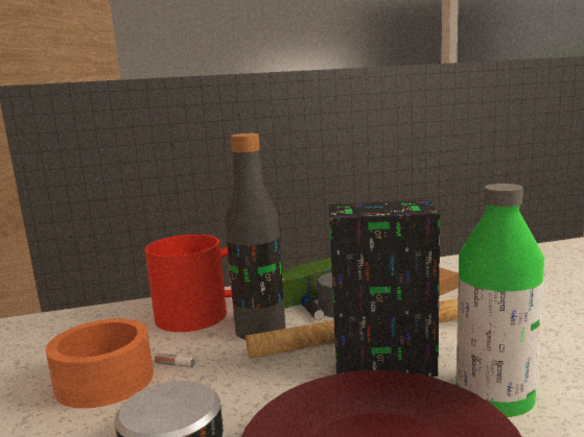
**whats closer to the camera the box at pixel (386, 286) or the bottle at pixel (500, 306)
Options: the bottle | the box**
the bottle

**Could you estimate how far the point at (181, 323) is from the camera?
Options: 682 millimeters | 1735 millimeters | 1087 millimeters | 2768 millimeters**
682 millimeters

**How far does the point at (467, 71) lie from the point of view of this shot?
Options: 1154 millimeters | 2459 millimeters**
1154 millimeters

**Quick one: depth of the point at (179, 268)?
Options: 1255 millimeters | 2372 millimeters | 664 millimeters**
664 millimeters

**i need the depth for the point at (113, 156)
Options: 1475 millimeters | 1042 millimeters**
1042 millimeters

**How far off is the point at (399, 337) from whoever took this picture?
Options: 538 millimeters | 281 millimeters | 1030 millimeters**
538 millimeters

**How far does the camera sit from the point at (181, 141)?
Options: 1062 millimeters | 744 millimeters | 522 millimeters**
1062 millimeters

